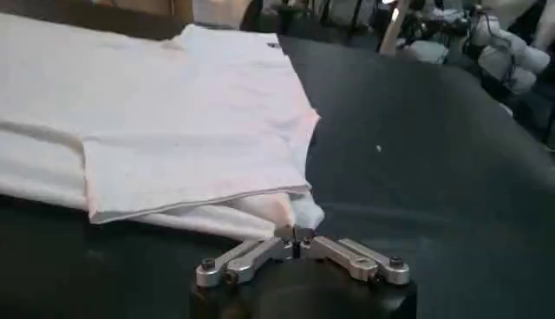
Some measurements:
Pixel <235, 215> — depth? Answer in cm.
Around 25.7 cm.
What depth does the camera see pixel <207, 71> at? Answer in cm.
That's 44.0 cm.
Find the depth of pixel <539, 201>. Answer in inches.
Maybe 13.7 in.
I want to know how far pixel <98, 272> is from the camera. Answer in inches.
Roughly 8.8 in.
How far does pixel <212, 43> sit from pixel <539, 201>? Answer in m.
I'd say 0.539 m.
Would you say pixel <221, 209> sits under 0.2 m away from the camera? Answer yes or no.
No
